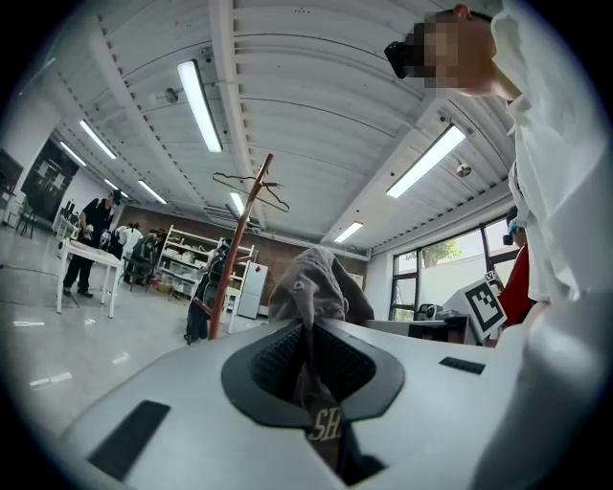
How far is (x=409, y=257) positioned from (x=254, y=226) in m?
4.676

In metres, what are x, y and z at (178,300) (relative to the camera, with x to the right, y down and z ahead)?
(-3.369, 1.440, 2.943)

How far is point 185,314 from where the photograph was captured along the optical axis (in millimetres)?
2285

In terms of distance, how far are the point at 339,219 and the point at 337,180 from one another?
3.513 ft

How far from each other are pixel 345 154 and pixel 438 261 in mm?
3100

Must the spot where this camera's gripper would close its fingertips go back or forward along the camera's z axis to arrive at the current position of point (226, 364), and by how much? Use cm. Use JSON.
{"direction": "back", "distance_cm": 5.2}

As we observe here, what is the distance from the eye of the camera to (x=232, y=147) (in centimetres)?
191.5

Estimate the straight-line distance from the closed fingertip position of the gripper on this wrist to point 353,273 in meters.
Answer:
5.052

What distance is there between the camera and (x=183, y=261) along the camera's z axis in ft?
11.529

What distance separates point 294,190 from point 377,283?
3.601 m

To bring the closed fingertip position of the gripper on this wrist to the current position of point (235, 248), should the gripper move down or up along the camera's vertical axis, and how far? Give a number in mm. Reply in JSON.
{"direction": "up", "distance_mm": 42}

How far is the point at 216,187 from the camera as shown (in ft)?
9.952

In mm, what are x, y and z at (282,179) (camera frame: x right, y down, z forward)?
(-456, -1234, 2533)

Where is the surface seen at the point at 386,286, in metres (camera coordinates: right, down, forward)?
(2.294, 1.184, 3.772)

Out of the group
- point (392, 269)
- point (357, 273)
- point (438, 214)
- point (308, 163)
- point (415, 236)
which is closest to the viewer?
point (308, 163)

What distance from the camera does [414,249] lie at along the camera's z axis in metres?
3.355

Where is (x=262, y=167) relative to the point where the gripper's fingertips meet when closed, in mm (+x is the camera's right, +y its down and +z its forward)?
(-229, -448, 556)

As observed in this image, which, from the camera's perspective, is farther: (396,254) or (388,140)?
(396,254)

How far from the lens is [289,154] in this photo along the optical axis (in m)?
1.964

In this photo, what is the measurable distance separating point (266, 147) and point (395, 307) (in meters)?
4.759

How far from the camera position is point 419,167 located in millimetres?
1263

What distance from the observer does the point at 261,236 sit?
4.601m

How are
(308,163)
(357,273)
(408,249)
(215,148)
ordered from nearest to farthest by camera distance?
1. (215,148)
2. (308,163)
3. (408,249)
4. (357,273)

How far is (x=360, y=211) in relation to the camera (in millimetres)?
3027

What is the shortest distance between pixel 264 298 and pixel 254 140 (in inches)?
153.30

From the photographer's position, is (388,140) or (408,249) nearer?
(388,140)

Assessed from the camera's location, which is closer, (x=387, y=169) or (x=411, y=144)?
(x=411, y=144)
